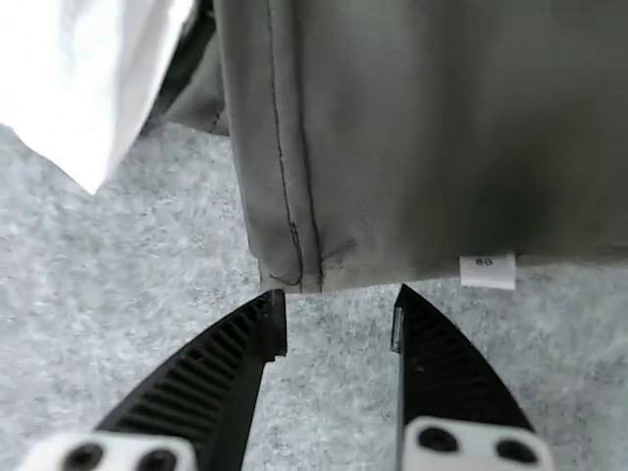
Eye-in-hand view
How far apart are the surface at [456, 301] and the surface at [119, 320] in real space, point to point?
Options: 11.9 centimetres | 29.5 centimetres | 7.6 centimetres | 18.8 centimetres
11.9 centimetres
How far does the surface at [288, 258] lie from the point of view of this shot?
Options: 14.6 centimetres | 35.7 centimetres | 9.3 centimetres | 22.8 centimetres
14.6 centimetres
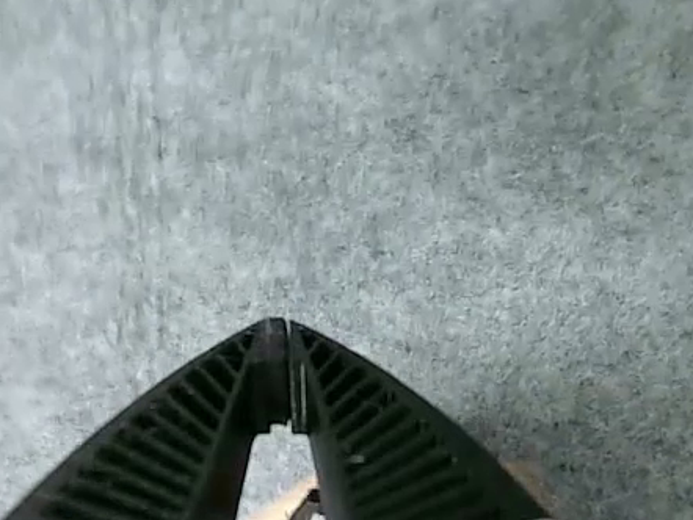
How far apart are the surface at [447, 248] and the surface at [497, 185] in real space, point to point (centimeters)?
2.3 centimetres
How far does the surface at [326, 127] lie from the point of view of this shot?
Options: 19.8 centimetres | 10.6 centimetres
19.8 centimetres
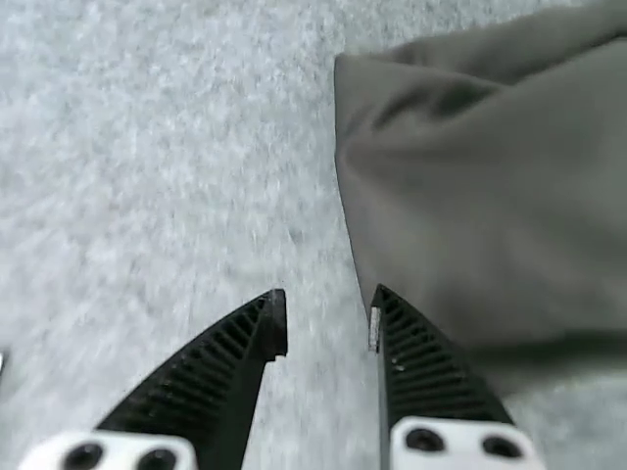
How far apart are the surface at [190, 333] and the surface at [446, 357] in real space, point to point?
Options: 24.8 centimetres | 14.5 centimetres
14.5 centimetres
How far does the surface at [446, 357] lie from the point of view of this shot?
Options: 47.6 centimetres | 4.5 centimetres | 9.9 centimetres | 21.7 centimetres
9.9 centimetres
